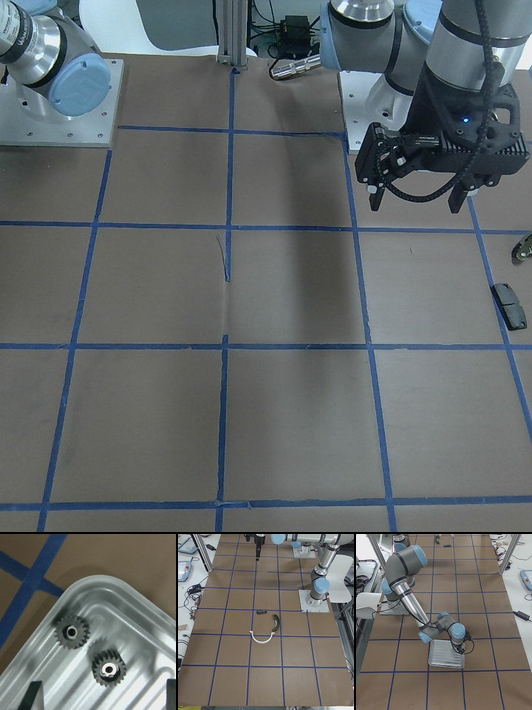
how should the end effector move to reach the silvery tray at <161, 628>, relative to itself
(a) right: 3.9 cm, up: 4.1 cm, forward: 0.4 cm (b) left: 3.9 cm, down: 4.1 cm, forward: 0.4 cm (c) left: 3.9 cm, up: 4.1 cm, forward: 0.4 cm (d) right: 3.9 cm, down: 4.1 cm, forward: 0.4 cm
(a)
